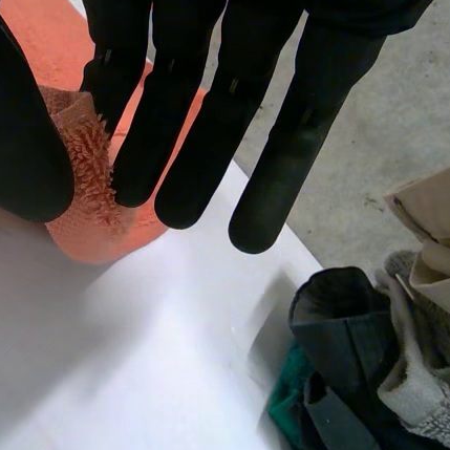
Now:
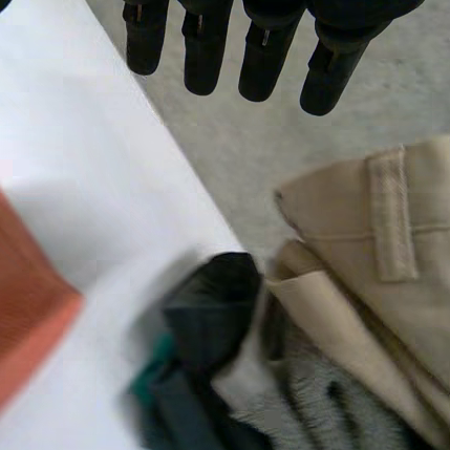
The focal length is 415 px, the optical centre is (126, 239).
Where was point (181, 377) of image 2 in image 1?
[334, 394]
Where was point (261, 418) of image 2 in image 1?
[449, 430]
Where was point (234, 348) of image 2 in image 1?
[390, 358]
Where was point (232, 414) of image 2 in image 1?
[411, 429]
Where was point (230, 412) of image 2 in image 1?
[408, 427]
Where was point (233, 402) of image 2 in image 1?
[410, 414]
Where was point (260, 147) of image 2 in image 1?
[331, 164]
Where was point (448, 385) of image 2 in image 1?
out of view
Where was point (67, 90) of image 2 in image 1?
hidden
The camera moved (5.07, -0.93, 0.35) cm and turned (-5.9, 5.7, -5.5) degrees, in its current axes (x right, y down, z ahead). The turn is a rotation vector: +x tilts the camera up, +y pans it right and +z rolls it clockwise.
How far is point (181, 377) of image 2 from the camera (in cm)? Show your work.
Same point in image 1: (334, 394)
Lens distortion: small
With the camera's turn undone = (334, 394) rotated by (5.9, -5.7, 5.5) degrees = (266, 357)
Parallax in x = 266 - 181 = 85 px
Pixels from centre = 266 - 126 = 140 px
Depth = (focal length * move right - pixels from centre * move ahead) / parallax = (415 * 5.07 - 140 * 0.35) / 85 = (2104.05 - 49) / 85 = 2055.05 / 85 = 24.2 cm
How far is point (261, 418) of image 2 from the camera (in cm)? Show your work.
Same point in image 1: (449, 430)
Lens distortion: small
With the camera's turn undone = (449, 430) rotated by (5.9, -5.7, 5.5) degrees = (361, 395)
Parallax in x = 361 - 261 = 100 px
Pixels from centre = 361 - 126 = 235 px
Depth = (focal length * move right - pixels from centre * move ahead) / parallax = (415 * 5.07 - 235 * 0.35) / 100 = (2104.05 - 82.25) / 100 = 2021.8 / 100 = 20.2 cm
